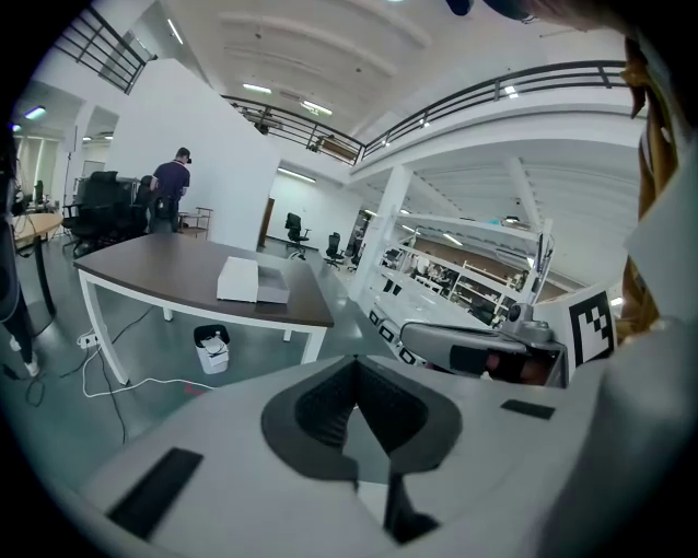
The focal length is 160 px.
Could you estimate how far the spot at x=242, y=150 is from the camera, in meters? 2.208 meters
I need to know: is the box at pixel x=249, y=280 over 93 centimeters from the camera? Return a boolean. false
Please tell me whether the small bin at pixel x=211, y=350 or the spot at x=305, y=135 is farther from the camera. the spot at x=305, y=135
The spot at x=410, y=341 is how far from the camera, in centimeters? 14.4 centimeters
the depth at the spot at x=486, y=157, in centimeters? 124.6 centimeters
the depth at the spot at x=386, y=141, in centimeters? 325.6 centimeters
